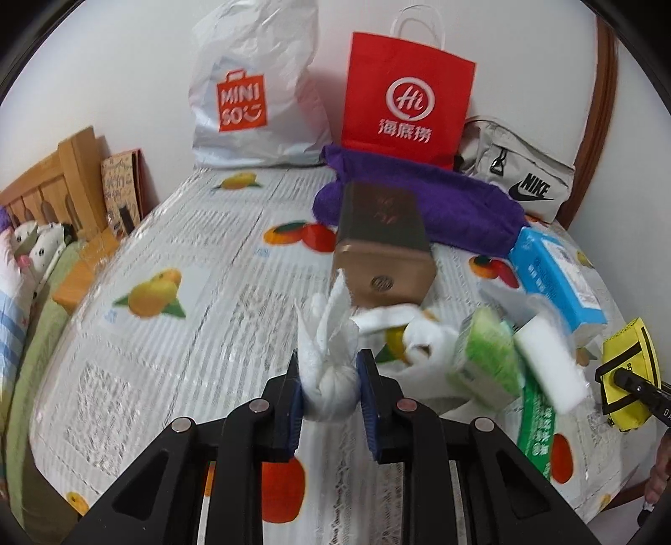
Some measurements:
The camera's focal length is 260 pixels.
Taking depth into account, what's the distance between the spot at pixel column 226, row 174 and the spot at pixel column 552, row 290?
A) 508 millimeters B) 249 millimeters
A)
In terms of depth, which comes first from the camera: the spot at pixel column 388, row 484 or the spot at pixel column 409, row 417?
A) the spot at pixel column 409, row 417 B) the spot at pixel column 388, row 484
A)
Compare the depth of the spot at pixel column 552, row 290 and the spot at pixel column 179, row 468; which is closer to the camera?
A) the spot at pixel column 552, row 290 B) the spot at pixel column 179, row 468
B)
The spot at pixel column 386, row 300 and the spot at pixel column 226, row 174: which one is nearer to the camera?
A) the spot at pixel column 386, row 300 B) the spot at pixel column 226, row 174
A)
